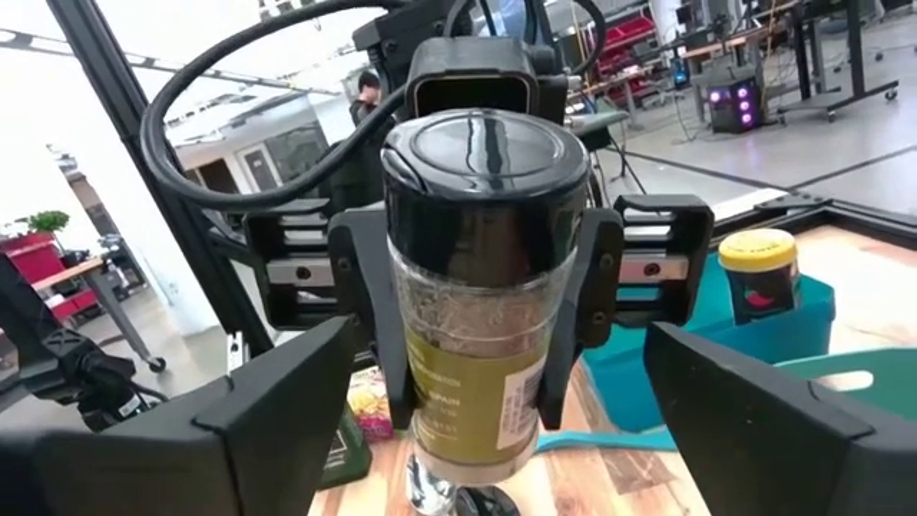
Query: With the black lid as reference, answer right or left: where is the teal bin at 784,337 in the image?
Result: Right
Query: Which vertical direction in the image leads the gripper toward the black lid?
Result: Up
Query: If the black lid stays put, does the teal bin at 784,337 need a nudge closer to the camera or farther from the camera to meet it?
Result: Closer
